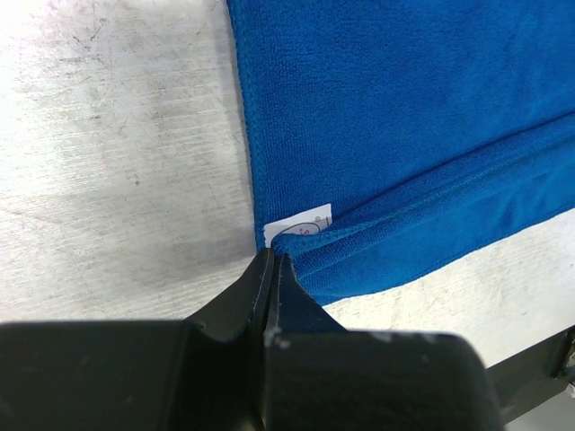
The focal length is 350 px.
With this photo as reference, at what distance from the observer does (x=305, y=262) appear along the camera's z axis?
6.79 inches

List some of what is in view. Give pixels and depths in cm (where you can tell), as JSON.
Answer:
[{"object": "small white tag", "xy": [301, 222], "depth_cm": 16.5}, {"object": "narrow folded band", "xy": [431, 216]}]

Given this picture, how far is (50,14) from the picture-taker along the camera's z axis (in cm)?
10.3

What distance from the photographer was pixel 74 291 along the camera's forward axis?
141 millimetres

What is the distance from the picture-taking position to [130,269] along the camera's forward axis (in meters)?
0.15

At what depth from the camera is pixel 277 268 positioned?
0.12 m

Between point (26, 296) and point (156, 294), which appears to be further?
point (156, 294)

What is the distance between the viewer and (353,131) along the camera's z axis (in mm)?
157

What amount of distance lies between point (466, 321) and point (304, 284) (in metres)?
0.17

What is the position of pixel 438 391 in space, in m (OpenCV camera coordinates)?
(0.013, 0.014, 0.029)

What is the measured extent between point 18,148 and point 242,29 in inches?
3.31

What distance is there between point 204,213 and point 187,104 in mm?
44

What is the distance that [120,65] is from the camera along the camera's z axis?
0.376 ft

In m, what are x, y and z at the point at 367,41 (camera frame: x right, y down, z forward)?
(0.033, -0.072, 0.142)

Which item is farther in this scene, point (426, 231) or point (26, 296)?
point (426, 231)

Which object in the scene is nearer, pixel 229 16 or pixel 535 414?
pixel 229 16

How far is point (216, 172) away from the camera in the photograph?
143 mm

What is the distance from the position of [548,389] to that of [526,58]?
42.4 cm
